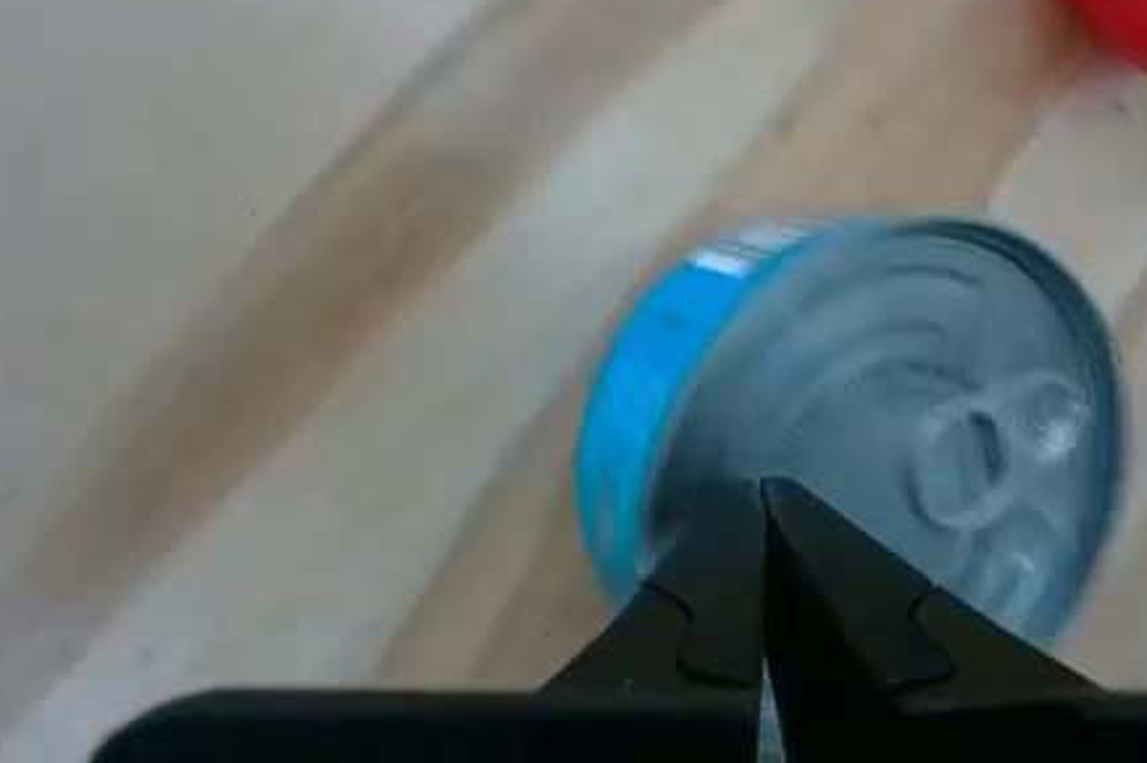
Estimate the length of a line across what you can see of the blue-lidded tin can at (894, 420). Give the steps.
True size ≈ 8.3 cm
Edges: (594, 390), (1123, 443)
Size in the image = sqrt((1123 - 594)^2 + (443 - 390)^2) = 532 px
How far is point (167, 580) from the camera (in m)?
0.115
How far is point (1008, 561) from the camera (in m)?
0.128
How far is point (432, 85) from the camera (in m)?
0.115
